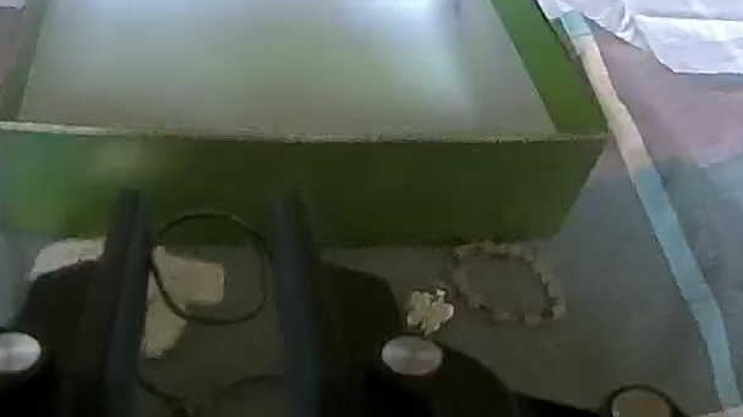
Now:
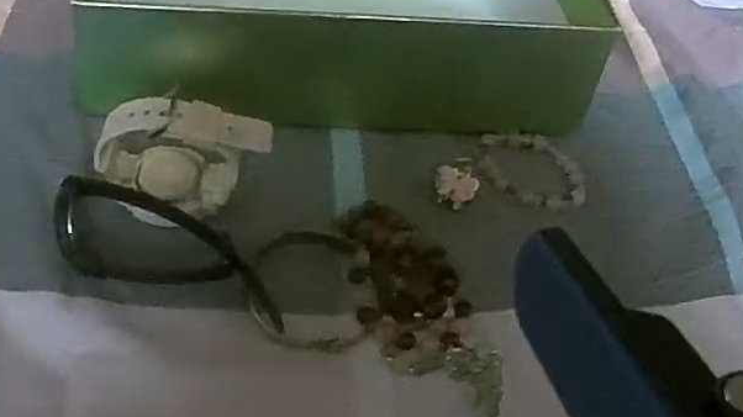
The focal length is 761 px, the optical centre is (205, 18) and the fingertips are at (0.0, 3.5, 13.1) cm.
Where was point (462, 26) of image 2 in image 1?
[432, 143]
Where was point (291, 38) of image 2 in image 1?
[243, 153]
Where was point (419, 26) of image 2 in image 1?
[385, 145]
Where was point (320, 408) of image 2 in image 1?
out of view
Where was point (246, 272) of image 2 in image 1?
out of view
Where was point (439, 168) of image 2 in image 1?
[409, 294]
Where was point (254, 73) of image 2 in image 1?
[203, 183]
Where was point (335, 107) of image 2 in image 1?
[292, 220]
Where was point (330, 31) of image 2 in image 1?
[286, 149]
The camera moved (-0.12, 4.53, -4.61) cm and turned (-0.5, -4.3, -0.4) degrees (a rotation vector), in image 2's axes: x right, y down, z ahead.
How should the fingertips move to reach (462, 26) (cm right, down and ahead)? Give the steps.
Match in image 1: (432, 143)
Lens distortion: small
With the camera's turn undone = (432, 143) rotated by (0.5, 4.3, 0.4) degrees = (494, 141)
Disparity in y = 141 − 26 = 115 px
Pixels from centre = 141 − 18 = 123 px
Depth = (focal length × move down − pixels from centre × move ahead) / disparity = (761 × 4.53 − 123 × (-4.61)) / 115 = (3447.33 − (-567.03)) / 115 = 4014.36 / 115 = 34.9 cm
Right of the camera ≈ 12.3 cm
Down from the camera ≈ 0.4 cm
Offset = (right, down, depth) − fingertips = (12.3, 0.4, 34.9) − (0.0, 3.5, 13.1) = (12.3, -3.1, 21.8) cm
Would the fingertips close on that exact spot? no
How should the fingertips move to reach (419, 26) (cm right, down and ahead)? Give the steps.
Match in image 1: (385, 145)
Lens distortion: small
With the camera's turn undone = (385, 145) rotated by (0.5, 4.3, 0.4) degrees = (445, 142)
Disparity in y = 142 − 26 = 116 px
Pixels from centre = 142 − 18 = 124 px
Depth = (focal length × move down − pixels from centre × move ahead) / disparity = (761 × 4.53 − 124 × (-4.61)) / 116 = (3447.33 − (-571.64)) / 116 = 4018.97 / 116 = 34.6 cm
Right of the camera ≈ 10.0 cm
Down from the camera ≈ 0.4 cm
Offset = (right, down, depth) − fingertips = (10.0, 0.4, 34.6) − (0.0, 3.5, 13.1) = (10.0, -3.1, 21.5) cm
Would the fingertips close on that exact spot? no
